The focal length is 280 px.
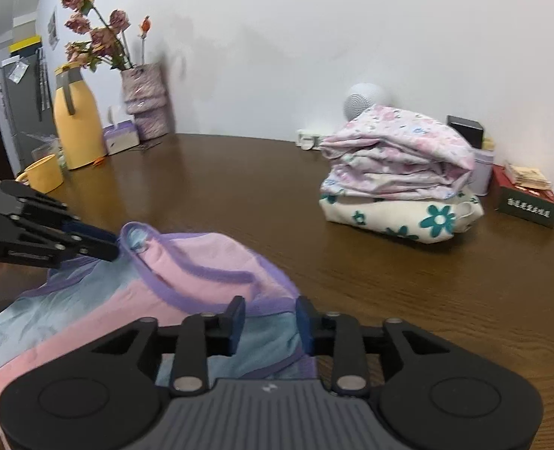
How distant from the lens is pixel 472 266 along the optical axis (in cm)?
21.3

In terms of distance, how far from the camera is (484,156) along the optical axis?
0.301m

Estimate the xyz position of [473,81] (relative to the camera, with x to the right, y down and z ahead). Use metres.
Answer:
(0.303, -0.224, 0.309)

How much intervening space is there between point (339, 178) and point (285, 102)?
0.363 m

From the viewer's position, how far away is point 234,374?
0.129 metres

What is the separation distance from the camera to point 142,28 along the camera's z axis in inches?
20.35

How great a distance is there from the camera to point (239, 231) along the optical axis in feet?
0.964

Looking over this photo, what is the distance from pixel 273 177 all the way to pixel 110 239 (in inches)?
9.79

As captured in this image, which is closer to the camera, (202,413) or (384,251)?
(202,413)

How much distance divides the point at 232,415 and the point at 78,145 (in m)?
0.826

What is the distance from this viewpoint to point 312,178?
40.0cm

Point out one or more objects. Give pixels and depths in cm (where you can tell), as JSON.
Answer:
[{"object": "pink-and-blue mesh garment", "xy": [166, 281]}, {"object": "brown table", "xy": [384, 281], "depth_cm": 21.3}]

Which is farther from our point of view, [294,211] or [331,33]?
[331,33]

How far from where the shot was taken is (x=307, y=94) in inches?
20.14

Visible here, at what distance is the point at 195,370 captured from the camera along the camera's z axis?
0.059m

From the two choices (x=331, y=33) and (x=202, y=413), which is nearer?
(x=202, y=413)

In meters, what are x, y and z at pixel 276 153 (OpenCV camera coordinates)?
(0.000, -0.132, 0.508)

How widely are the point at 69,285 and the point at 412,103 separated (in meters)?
0.538
